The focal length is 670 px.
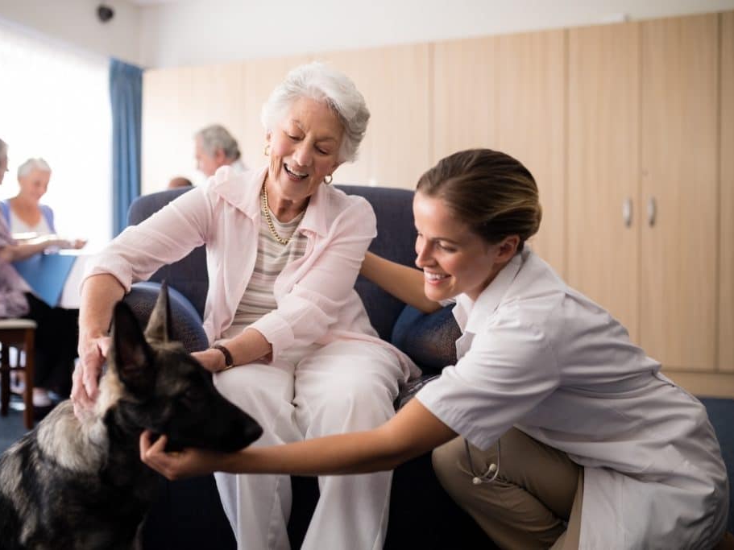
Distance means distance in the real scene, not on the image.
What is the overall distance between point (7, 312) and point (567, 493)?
3121mm

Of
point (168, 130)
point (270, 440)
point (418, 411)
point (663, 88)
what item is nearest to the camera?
point (418, 411)

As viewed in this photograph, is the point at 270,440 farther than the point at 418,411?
Yes

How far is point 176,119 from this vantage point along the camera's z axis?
5944mm

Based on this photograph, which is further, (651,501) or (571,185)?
(571,185)

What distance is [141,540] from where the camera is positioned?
1.50m

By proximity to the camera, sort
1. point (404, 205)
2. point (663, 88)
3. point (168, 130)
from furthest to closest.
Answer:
point (168, 130) → point (663, 88) → point (404, 205)

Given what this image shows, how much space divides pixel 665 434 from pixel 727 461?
1868 mm

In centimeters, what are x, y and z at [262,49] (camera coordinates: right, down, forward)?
(-99, -214, 632)

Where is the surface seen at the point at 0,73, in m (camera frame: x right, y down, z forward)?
(-2.91, -1.60, 5.26)

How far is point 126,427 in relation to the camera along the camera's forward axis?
3.88 feet

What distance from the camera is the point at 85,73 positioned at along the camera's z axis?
6104 millimetres

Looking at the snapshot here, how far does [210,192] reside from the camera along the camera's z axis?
1870 millimetres

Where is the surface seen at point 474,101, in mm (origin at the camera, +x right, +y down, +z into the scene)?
(800, -1293, 4999)

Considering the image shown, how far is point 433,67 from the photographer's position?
16.7ft

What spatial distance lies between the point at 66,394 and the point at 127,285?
2.70 metres

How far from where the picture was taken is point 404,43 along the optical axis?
17.1 feet

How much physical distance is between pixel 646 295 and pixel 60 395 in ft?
12.6

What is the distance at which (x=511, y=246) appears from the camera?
1.33 m

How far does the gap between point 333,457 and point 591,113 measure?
4162 mm

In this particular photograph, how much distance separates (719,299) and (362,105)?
11.7ft

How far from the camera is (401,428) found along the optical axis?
46.6 inches

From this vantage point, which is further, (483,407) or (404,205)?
(404,205)
